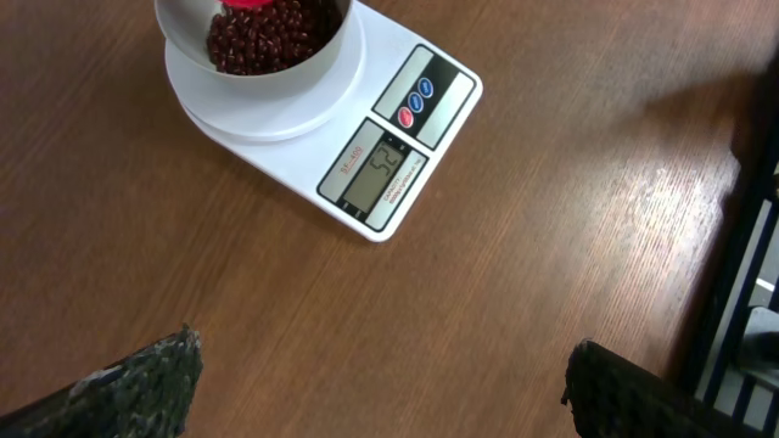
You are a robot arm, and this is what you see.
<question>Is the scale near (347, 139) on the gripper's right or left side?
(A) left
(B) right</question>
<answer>(A)</answer>
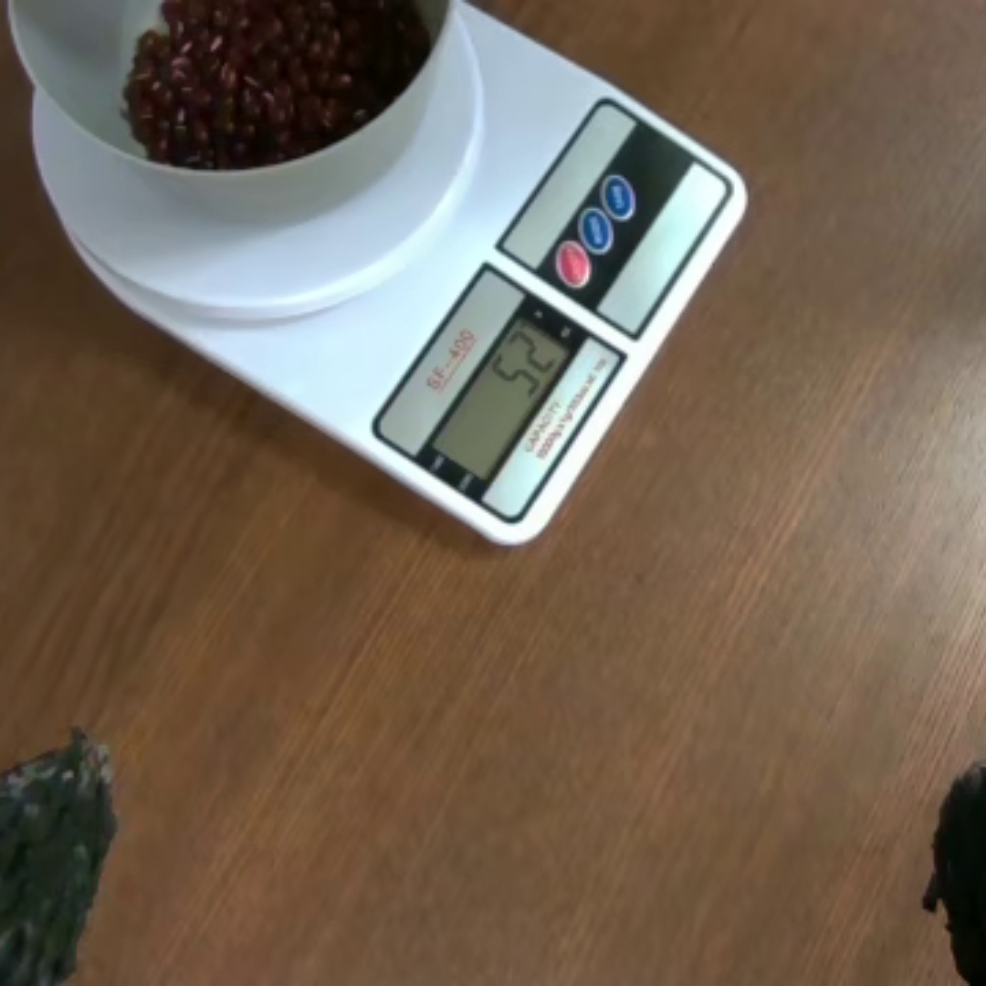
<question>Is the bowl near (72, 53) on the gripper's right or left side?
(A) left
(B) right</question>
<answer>(A)</answer>
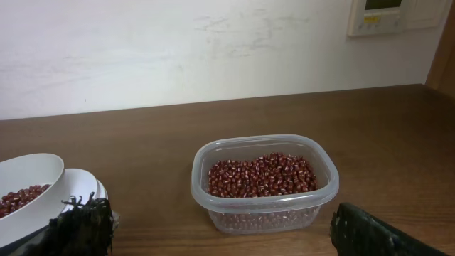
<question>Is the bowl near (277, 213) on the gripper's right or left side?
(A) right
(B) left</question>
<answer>(A)</answer>
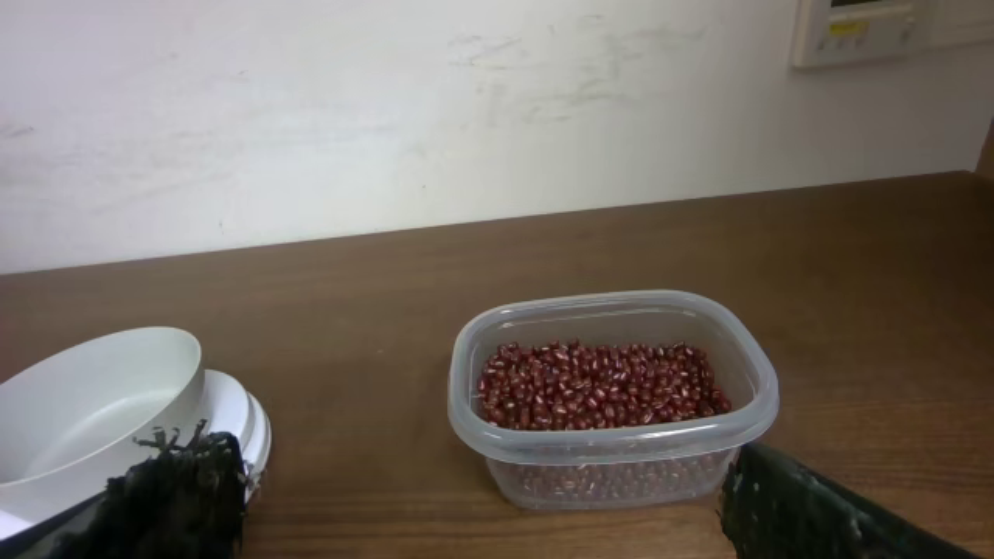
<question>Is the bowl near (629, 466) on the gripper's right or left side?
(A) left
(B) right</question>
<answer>(B)</answer>
